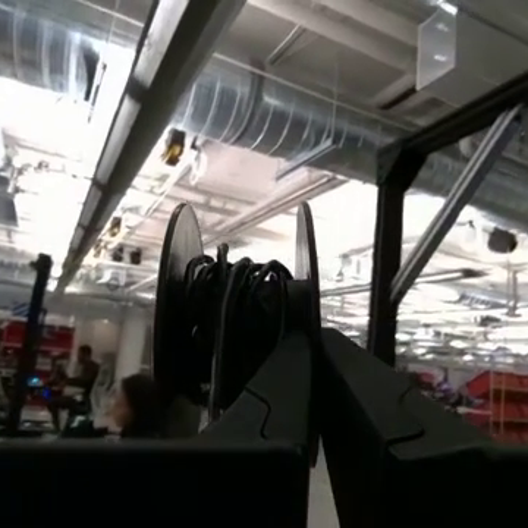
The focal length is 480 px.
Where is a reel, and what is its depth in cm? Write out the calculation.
Position in the image: (233, 305)
Edge pixels: (156, 311), (319, 311)
Size in pixels = 319 - 156 = 163 px
True size ≈ 3.7 cm
Distance = focal length · true size / size in pixels = 480 · 3.7 / 163 = 10.9 cm
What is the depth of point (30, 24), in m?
2.091
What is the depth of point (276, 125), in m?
2.694
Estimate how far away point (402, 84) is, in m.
2.782
